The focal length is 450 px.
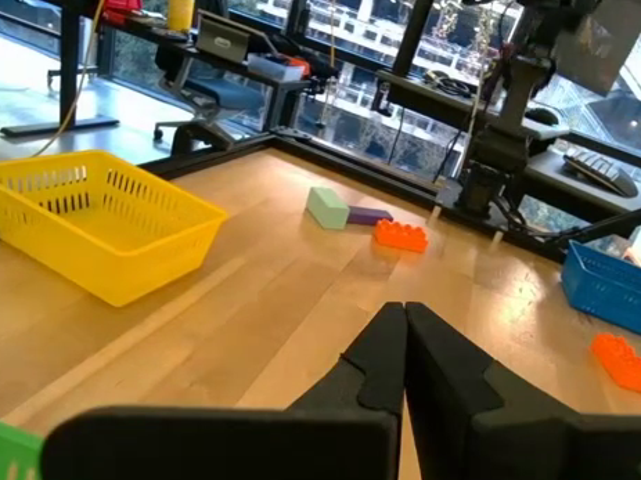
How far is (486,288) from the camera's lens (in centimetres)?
55.5

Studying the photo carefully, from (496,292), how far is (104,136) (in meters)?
3.077

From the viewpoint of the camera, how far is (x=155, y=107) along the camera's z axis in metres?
3.723

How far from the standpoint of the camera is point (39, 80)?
11.705 ft

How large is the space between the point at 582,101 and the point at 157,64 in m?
3.004

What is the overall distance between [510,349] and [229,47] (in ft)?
6.475

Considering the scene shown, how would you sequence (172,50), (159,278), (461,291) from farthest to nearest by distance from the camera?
(172,50)
(461,291)
(159,278)

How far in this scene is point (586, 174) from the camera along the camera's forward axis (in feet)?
3.651

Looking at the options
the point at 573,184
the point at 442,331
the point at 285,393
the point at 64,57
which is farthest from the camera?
the point at 64,57

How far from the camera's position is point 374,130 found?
3429mm

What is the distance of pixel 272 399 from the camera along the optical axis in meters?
0.311

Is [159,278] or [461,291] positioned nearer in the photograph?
[159,278]

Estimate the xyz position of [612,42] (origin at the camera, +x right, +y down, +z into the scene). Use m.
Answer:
(0.784, -0.532, 1.128)

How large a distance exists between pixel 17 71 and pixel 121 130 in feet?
3.832

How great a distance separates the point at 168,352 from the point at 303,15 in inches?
141.87

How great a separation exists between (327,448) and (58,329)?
336 millimetres

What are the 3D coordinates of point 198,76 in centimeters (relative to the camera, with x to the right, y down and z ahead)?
(-78.6, -106.5, 301.1)

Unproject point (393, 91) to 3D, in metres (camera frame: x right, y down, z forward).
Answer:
(0.203, -0.405, 1.216)

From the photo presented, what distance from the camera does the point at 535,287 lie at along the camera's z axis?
602 mm

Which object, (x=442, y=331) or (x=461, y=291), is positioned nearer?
(x=442, y=331)

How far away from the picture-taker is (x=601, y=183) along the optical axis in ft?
3.579

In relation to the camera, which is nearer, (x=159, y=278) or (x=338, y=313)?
(x=159, y=278)

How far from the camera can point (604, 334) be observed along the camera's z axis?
53.6 centimetres
